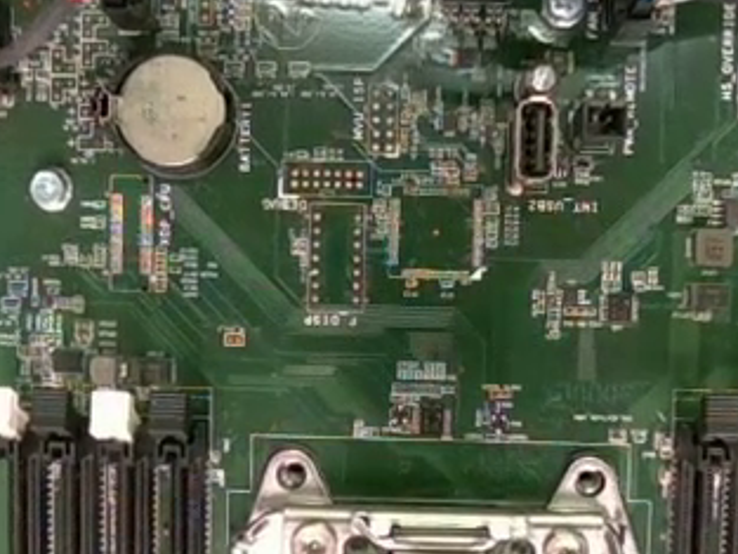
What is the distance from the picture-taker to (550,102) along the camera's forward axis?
0.531 ft

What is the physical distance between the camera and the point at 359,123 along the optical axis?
0.176 metres

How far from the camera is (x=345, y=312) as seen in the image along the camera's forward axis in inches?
6.90

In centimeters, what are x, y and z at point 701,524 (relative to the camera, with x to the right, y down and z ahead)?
(6.2, 4.6, 16.8)

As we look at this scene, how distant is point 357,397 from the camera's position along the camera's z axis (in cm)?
17.5

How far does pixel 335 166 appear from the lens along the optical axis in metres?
0.176

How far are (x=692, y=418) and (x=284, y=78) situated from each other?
3.89 inches

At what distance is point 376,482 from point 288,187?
0.189 feet

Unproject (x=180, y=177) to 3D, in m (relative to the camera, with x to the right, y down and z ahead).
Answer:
(-0.035, -0.018, 0.178)

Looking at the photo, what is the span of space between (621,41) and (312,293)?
0.074 metres

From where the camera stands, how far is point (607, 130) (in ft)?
0.555

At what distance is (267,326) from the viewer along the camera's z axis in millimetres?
176

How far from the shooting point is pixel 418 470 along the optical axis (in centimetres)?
17.4

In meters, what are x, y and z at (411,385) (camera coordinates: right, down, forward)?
(0.008, 0.020, 0.174)

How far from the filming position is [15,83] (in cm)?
18.0

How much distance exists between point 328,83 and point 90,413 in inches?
2.89

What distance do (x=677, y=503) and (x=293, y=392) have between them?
2.95 inches

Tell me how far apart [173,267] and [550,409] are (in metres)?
0.076
